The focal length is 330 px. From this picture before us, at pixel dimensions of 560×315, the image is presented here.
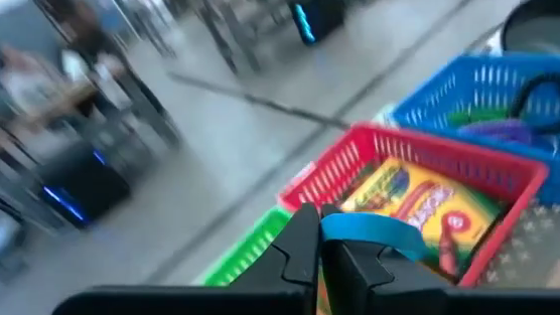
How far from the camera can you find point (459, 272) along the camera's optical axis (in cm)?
19.7

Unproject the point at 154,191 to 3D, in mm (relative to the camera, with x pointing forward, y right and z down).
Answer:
(2114, -808, 222)

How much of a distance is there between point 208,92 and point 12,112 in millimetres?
1426

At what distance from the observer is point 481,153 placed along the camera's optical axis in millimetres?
220

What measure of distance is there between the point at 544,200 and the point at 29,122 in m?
2.45

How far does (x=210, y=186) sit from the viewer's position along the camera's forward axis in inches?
75.04

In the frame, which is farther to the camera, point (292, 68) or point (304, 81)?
point (292, 68)

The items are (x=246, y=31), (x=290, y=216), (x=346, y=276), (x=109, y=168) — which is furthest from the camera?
(x=246, y=31)

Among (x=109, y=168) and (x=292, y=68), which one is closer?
(x=109, y=168)

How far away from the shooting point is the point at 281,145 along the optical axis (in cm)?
192.5

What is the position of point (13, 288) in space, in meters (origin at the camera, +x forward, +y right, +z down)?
(1.934, -1.582, 0.779)

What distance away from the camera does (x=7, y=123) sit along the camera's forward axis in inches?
77.98

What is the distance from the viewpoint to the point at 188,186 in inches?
78.46

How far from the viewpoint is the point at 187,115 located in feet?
9.21

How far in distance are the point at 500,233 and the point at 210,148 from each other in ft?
7.04

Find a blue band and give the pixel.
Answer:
(382, 230)

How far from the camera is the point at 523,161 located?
0.20 m

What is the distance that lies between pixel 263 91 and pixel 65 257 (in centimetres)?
172.9
